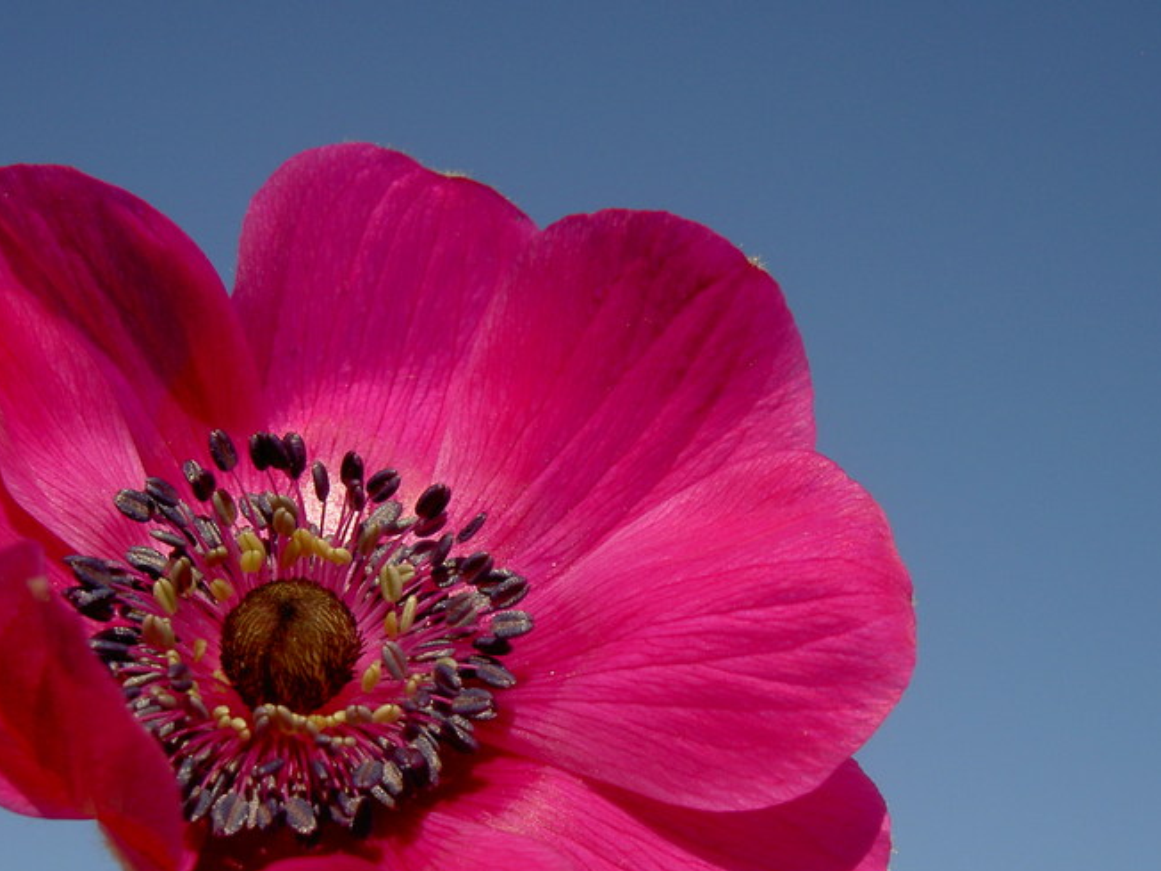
Input: Compute the norm of the vector from the point at [572, 312] to the ring of stamens seen at [301, 634].
Output: around 2.4 centimetres
Input: Compute the norm of the vector from the point at [608, 816] to the pink anemone flower seen at [369, 590].
Output: around 2.1 centimetres
Input: Compute the norm of the vector from the point at [332, 631] to the point at [622, 656].
Output: around 1.6 centimetres
Input: What's the distance to the ring of stamens from the camera position?
Output: around 14.3 centimetres
Input: what is distance of the point at [332, 631] to the camera
Output: around 14.4 centimetres
Input: How far from the camera would you say the pink anemone flower seen at [369, 590] is?
Output: around 15.0 centimetres
Input: Tell me the distance between the camera and the point at [622, 656].
Output: around 14.4 centimetres
